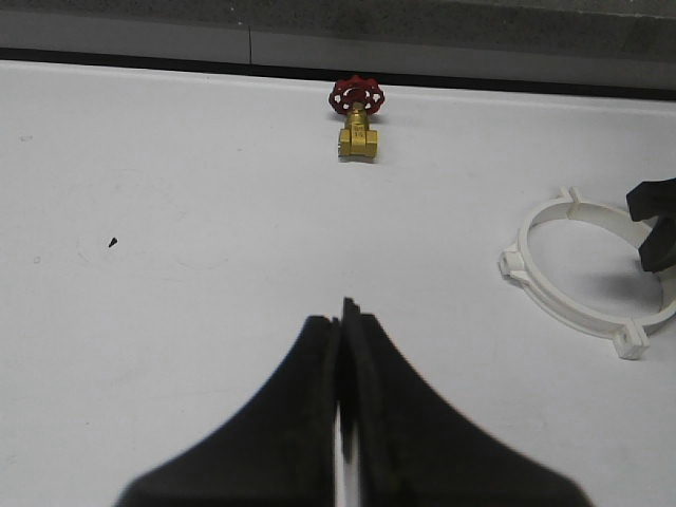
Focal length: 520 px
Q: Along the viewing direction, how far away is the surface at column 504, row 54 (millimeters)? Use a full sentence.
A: The z-distance from the camera to the surface at column 504, row 54 is 524mm.
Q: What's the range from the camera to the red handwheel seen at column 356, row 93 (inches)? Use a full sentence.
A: The red handwheel seen at column 356, row 93 is at a depth of 19.0in.
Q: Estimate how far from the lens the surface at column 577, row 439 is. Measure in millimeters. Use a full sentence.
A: The surface at column 577, row 439 lies at roughly 318mm from the camera.
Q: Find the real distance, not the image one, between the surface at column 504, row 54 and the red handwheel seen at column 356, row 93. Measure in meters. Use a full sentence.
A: Taking depth into account, the surface at column 504, row 54 and the red handwheel seen at column 356, row 93 are 0.163m apart.
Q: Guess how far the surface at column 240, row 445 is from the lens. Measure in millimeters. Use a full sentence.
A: Along the camera's viewing axis, the surface at column 240, row 445 is 67mm out.
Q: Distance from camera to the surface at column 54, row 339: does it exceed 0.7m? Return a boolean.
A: false
